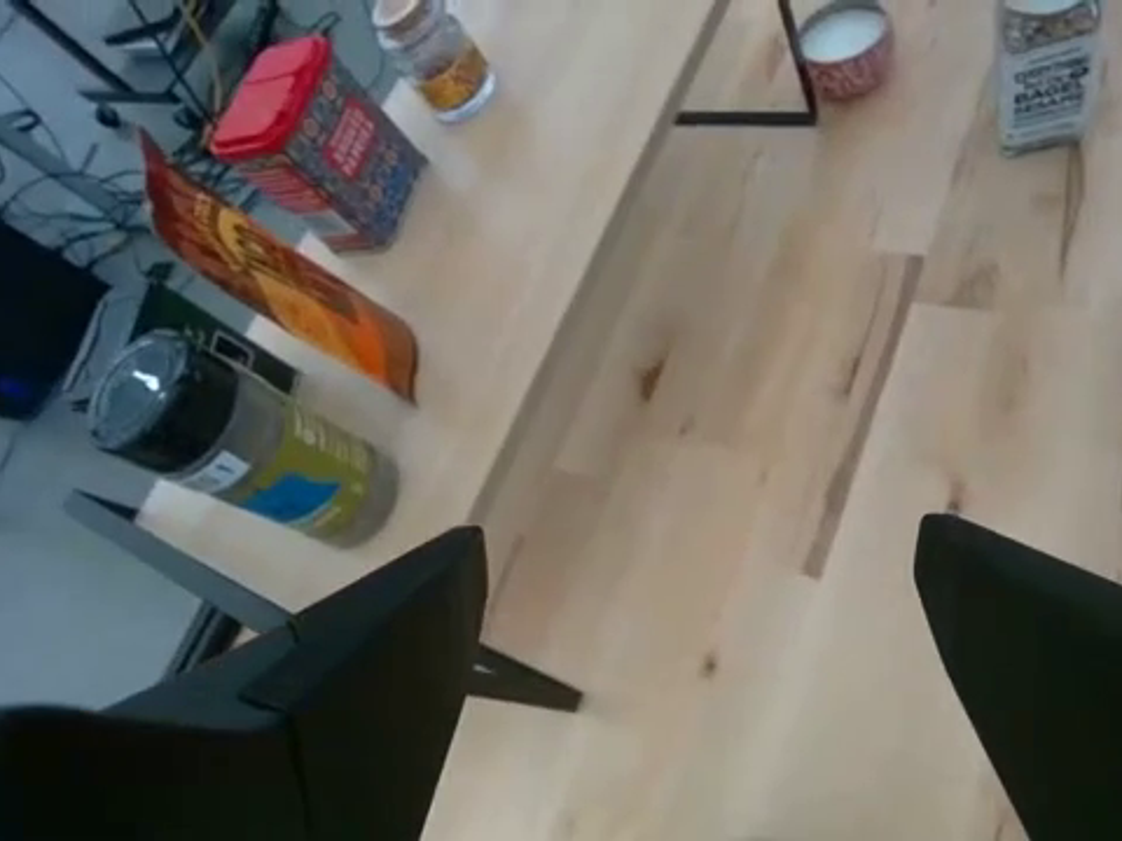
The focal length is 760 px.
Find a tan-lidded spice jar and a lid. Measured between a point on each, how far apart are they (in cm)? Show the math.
Tan-lidded spice jar: at (426, 43), depth ≈ 37.8 cm
Lid: at (167, 386), depth ≈ 23.3 cm
Gap across the image ≈ 18.5 cm
Depth gap = 37.8 - 23.3 = 14.5 cm
Straight-line distance = √(gap across the image² + depth gap²) = √(18.5² + 14.5²) = 23.5 cm
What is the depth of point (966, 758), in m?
0.324
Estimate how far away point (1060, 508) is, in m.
0.351
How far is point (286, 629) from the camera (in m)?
0.072
